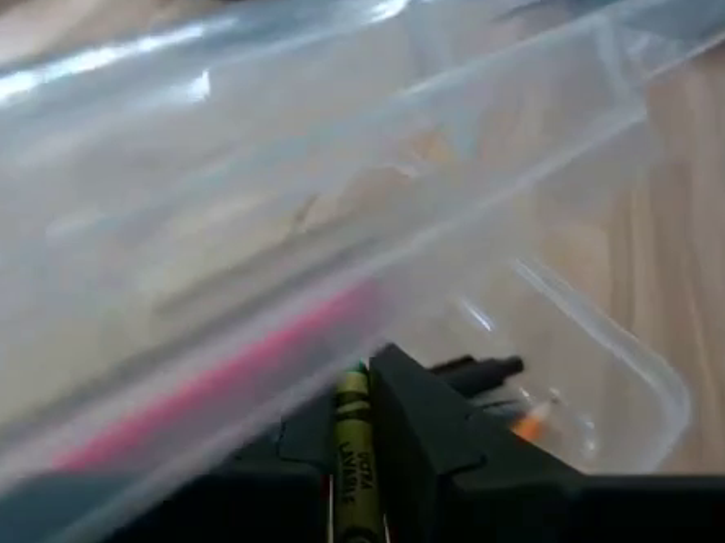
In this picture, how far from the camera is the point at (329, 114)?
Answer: Depth: 25.7 cm.
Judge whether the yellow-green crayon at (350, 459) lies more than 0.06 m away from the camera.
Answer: yes
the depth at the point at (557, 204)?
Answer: It's about 24.1 cm away.
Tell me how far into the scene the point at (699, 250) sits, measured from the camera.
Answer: It's roughly 23.7 cm from the lens.
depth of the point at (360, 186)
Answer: Maybe 22.9 cm.
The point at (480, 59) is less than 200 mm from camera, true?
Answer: no
